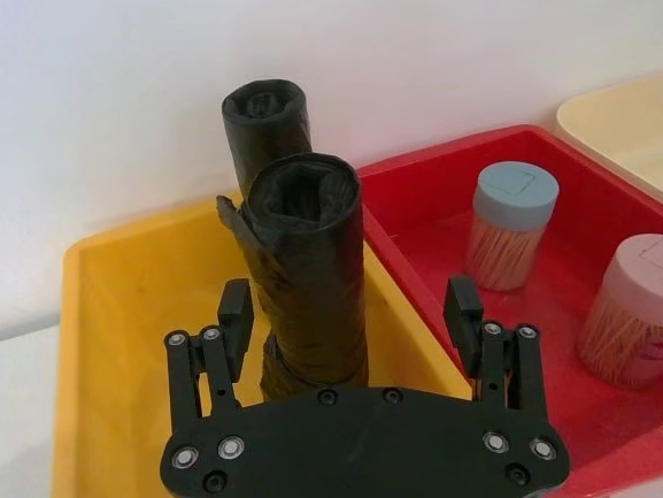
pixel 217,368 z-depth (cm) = 14.3
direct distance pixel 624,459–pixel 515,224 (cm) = 14.9
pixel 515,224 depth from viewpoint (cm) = 29.4
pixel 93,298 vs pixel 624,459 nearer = pixel 624,459
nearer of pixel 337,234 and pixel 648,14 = pixel 337,234
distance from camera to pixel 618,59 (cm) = 39.7
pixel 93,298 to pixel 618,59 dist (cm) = 47.3
